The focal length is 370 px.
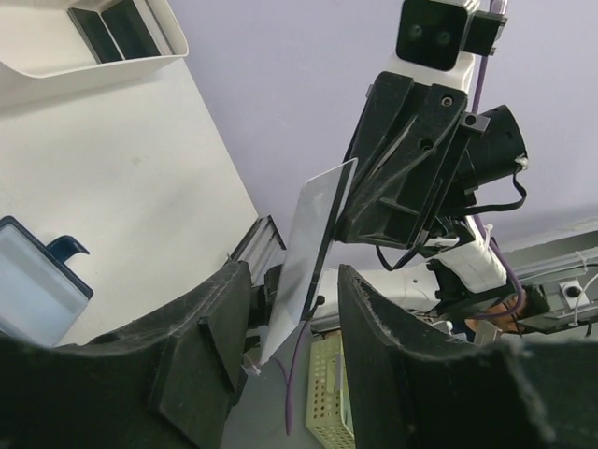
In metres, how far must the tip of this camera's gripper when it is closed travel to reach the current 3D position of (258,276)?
0.586

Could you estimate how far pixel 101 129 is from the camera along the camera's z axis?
17.39 inches

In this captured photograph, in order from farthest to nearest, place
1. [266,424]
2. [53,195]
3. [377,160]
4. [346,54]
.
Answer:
[346,54], [266,424], [53,195], [377,160]

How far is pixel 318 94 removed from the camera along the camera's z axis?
729mm

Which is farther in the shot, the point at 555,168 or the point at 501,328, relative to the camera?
the point at 555,168

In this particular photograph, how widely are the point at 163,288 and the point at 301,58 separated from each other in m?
0.504

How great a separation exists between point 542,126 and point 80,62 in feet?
2.600

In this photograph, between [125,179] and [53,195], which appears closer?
[53,195]

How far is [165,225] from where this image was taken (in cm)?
50.5

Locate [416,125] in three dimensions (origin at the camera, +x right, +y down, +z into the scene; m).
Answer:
(0.065, -0.057, 0.203)

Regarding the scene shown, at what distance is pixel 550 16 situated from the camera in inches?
24.11

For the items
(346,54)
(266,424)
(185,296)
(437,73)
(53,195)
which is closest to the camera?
(185,296)

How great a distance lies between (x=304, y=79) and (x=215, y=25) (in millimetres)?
200

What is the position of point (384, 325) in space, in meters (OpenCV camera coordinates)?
(0.019, 0.022, 0.082)

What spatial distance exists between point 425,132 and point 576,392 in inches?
7.43

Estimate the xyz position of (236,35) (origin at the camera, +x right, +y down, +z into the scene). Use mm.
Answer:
(-124, -374, 704)

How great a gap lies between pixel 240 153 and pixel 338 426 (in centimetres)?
59.2

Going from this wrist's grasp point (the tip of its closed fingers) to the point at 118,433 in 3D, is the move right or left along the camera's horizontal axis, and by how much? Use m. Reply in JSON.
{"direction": "left", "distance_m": 0.022}

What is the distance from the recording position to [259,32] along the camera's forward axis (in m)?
0.696

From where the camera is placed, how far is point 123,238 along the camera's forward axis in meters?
0.424

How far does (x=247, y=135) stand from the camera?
786mm

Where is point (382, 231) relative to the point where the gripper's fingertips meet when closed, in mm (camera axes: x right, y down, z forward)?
(52, -14, 62)

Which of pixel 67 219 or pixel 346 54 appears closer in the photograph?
pixel 67 219

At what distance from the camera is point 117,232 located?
418 millimetres

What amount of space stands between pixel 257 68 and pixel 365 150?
602 mm

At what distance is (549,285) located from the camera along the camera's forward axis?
71.0cm

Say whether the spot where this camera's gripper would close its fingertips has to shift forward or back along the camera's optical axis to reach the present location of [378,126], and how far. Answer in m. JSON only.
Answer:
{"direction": "forward", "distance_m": 0.057}
